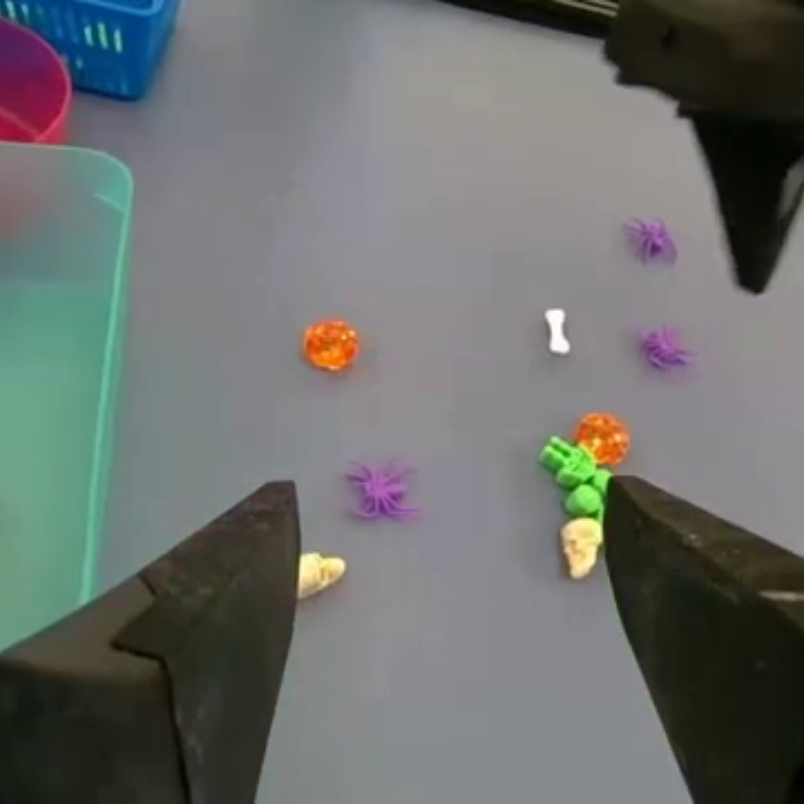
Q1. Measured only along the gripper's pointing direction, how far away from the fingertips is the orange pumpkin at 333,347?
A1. 8.2 in

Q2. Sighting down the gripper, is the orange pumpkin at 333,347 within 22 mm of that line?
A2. no

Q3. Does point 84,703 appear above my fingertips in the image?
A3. no

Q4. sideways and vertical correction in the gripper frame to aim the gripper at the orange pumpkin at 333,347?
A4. left: 1.2 in and down: 1.4 in

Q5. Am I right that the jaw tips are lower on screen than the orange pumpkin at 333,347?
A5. yes

